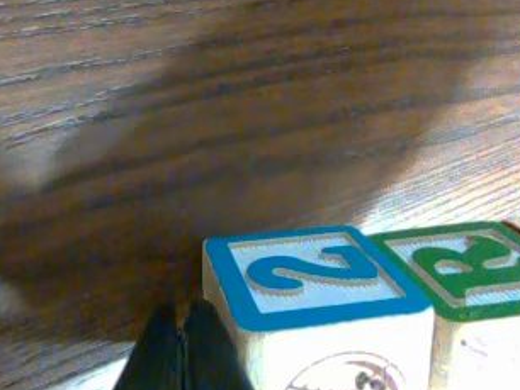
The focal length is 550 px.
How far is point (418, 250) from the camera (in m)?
0.097
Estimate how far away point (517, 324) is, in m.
0.078
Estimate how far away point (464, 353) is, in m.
0.078
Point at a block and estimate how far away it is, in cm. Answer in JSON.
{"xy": [327, 314], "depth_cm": 7.7}
